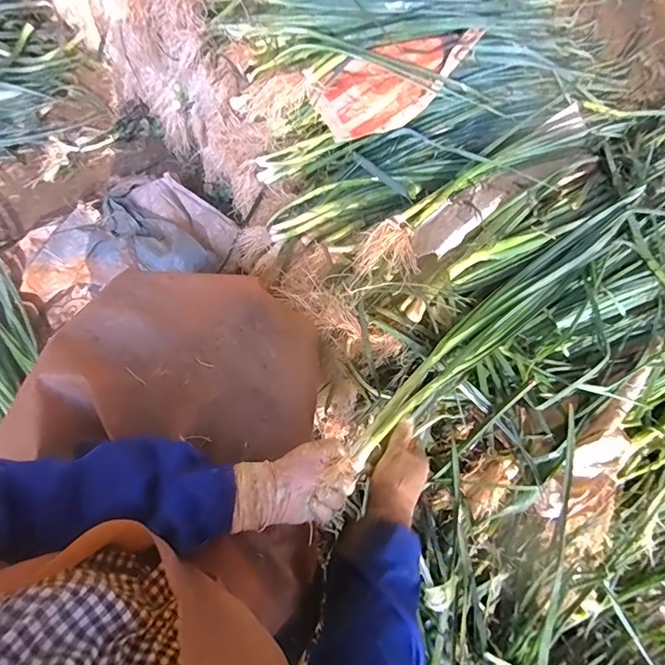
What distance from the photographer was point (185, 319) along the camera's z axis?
21.73 inches

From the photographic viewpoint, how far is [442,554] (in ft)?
2.294

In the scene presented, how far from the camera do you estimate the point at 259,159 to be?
2.619ft

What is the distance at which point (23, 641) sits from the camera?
220mm

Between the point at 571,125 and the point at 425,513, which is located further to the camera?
the point at 571,125

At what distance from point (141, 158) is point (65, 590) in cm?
102.3

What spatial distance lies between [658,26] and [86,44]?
58.03 inches

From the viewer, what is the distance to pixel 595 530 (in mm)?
646

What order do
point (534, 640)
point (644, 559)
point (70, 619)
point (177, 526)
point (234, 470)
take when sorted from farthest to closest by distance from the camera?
point (644, 559) → point (534, 640) → point (234, 470) → point (177, 526) → point (70, 619)

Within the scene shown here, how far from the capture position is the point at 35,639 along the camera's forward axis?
0.744 ft

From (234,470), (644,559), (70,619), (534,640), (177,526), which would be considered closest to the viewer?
(70,619)

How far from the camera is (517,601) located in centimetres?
67.8

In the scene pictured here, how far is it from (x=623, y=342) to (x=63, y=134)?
125.4cm

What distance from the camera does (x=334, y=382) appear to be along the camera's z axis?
631mm

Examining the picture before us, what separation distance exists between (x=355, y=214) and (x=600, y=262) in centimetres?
41.0

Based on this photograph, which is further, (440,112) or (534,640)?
(440,112)

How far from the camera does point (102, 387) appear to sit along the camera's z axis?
0.521 metres

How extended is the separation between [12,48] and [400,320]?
1219 mm

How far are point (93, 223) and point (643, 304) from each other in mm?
1065

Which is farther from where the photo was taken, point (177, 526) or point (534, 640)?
point (534, 640)

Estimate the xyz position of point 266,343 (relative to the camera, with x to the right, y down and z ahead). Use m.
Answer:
(-0.080, 0.013, 0.533)

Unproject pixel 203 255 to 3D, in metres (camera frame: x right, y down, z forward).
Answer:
(-0.265, -0.158, 0.904)

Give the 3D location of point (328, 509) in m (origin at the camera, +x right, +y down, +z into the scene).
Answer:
(-0.005, 0.193, 0.482)
